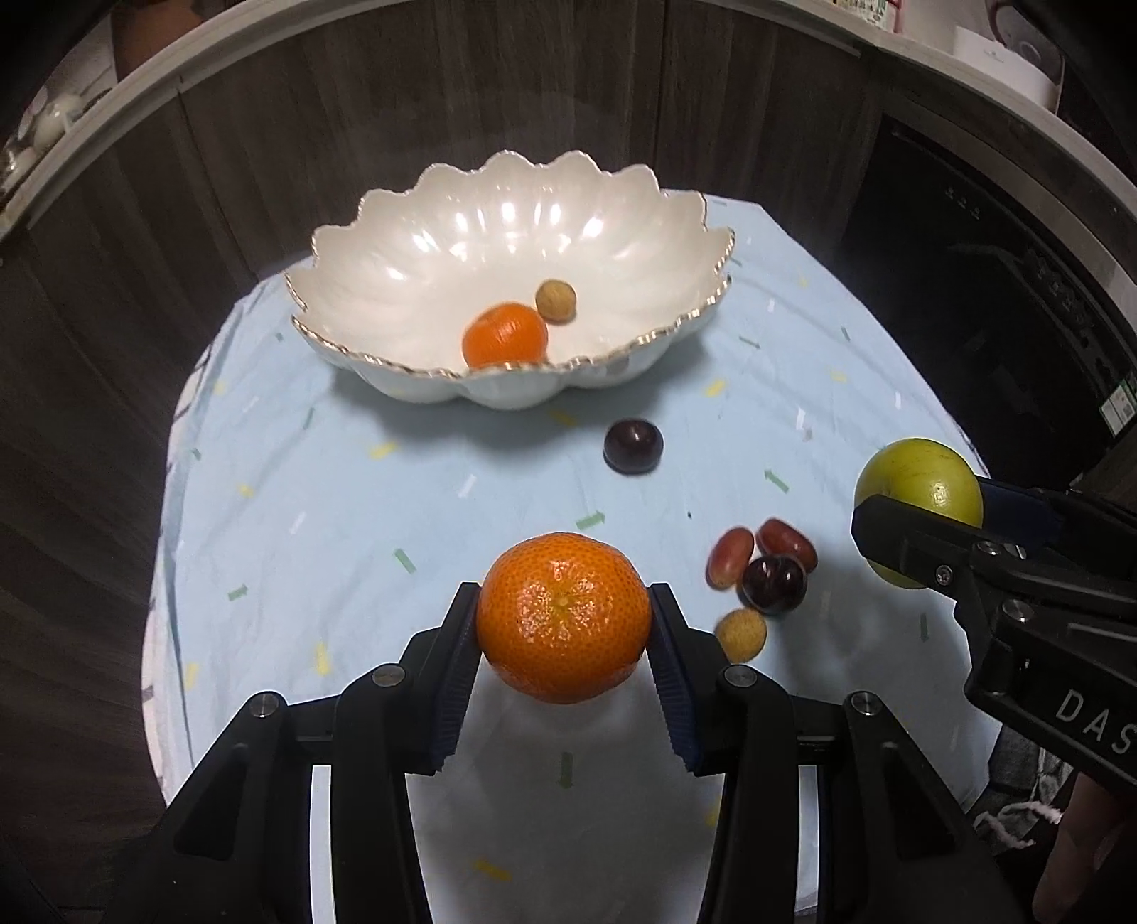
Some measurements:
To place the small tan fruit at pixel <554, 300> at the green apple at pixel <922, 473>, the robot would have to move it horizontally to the right in the image.
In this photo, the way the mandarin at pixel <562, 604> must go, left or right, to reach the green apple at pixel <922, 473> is right.
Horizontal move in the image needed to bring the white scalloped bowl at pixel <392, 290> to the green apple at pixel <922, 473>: right.
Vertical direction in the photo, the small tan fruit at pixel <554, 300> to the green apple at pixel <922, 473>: down.
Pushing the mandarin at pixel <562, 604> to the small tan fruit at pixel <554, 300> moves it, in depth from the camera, farther
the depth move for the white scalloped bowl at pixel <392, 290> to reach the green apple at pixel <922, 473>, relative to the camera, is closer
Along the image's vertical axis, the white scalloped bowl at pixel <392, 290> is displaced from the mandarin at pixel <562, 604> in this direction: up.
